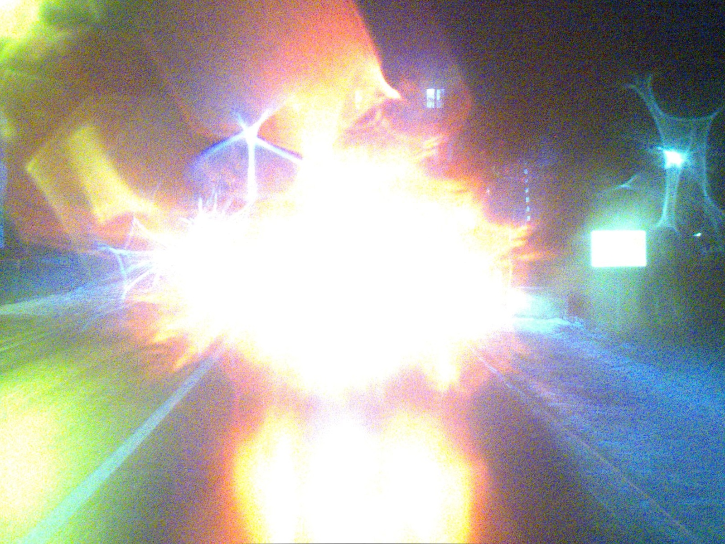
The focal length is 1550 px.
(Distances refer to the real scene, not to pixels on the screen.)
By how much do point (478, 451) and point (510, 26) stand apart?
41450 millimetres

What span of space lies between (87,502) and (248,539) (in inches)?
57.4

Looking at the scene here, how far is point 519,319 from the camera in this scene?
93.8ft

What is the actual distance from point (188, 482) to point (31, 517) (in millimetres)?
1577

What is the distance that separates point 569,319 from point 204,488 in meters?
17.3

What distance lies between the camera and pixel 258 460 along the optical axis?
35.4ft

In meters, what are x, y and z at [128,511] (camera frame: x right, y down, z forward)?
(-1.33, 1.34, 8.79)

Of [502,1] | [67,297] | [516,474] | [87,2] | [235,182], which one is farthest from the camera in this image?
[235,182]

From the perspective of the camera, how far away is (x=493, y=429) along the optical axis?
1271 cm

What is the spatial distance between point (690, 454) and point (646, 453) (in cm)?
32

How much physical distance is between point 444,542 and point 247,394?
7091 mm

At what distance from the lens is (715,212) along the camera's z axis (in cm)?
2572

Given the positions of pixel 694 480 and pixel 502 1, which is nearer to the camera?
pixel 694 480

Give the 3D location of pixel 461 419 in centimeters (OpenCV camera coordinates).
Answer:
(84, 123, 1308)

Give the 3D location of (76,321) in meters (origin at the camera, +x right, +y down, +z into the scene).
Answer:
(-4.94, 0.84, 26.82)

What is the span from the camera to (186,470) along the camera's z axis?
10318 millimetres

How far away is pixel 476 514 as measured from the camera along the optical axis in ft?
29.3

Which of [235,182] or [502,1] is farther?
[235,182]

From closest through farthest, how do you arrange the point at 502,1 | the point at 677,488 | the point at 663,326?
the point at 677,488
the point at 663,326
the point at 502,1

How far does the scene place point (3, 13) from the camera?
27229mm

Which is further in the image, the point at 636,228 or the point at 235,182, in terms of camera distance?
the point at 235,182

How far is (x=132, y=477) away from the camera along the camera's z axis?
998cm

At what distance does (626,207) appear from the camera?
2603 cm
